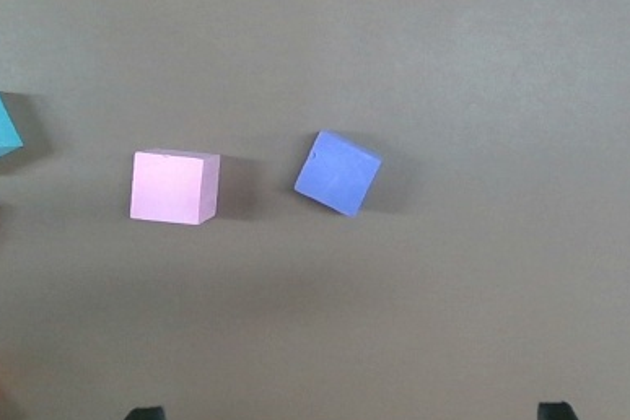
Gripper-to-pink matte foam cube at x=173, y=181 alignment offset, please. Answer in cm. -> 18.3 centimeters to the left and 1.6 centimeters up
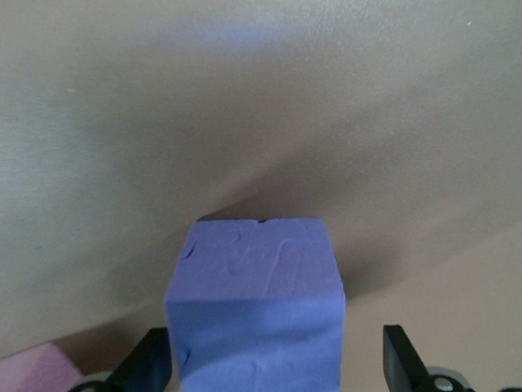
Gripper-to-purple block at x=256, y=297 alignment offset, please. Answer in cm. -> 0.4 centimeters to the left and 3.2 centimeters up
